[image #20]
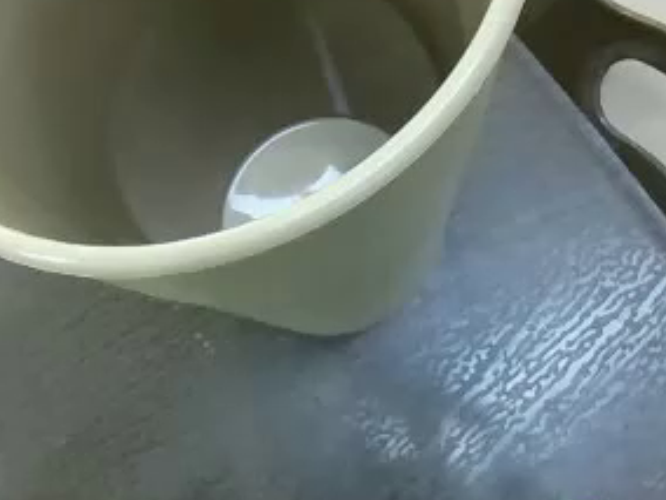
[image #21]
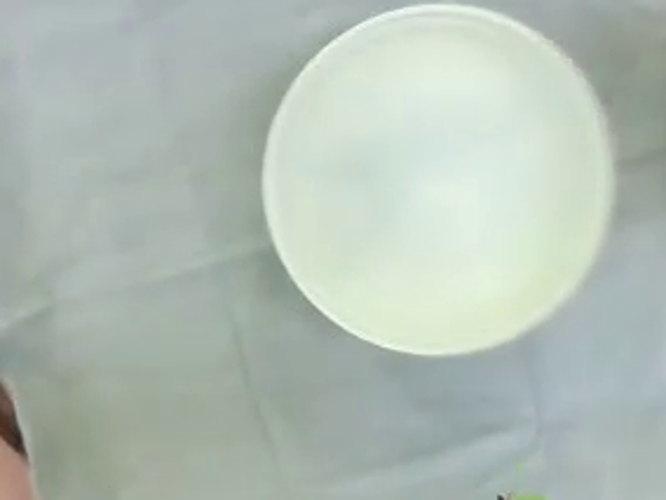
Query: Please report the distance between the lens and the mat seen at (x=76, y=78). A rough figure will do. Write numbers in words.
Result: three hundred fifteen millimetres
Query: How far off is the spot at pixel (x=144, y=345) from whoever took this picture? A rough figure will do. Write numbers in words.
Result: three hundred twenty-nine millimetres
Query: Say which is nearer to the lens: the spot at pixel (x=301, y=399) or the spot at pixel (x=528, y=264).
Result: the spot at pixel (x=528, y=264)
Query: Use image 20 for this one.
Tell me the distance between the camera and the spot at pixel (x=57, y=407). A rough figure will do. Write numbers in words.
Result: two hundred fifty millimetres
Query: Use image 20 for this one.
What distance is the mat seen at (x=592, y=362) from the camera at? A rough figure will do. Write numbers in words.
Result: two hundred thirty-three millimetres
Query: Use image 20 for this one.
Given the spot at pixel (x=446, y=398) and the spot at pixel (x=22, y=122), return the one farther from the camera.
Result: the spot at pixel (x=446, y=398)
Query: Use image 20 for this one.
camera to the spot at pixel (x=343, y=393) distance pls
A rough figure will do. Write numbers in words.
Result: two hundred forty millimetres
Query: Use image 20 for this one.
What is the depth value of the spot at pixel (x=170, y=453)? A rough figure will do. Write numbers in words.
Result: two hundred forty-three millimetres
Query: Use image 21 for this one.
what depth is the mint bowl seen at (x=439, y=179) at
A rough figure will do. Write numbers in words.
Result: three hundred two millimetres
